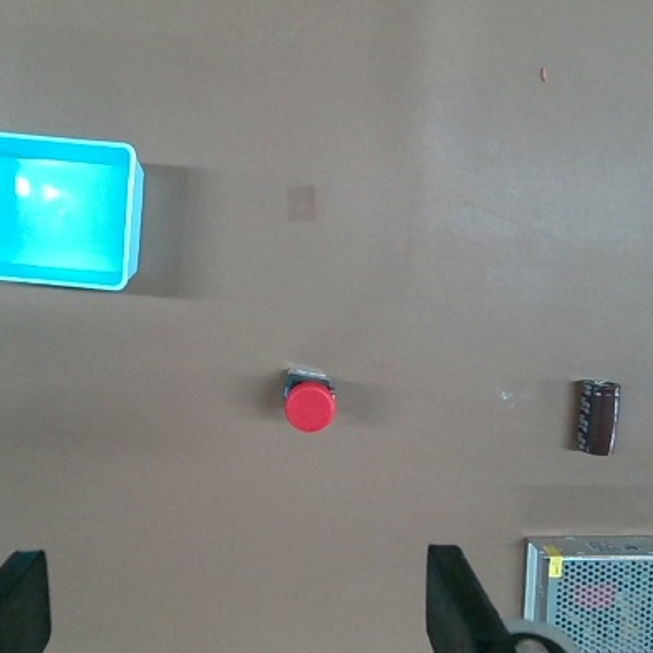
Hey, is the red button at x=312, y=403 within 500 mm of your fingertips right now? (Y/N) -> Y
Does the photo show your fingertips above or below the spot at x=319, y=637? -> above
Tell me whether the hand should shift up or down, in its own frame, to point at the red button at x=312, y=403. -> down
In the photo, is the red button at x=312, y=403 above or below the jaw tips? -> above
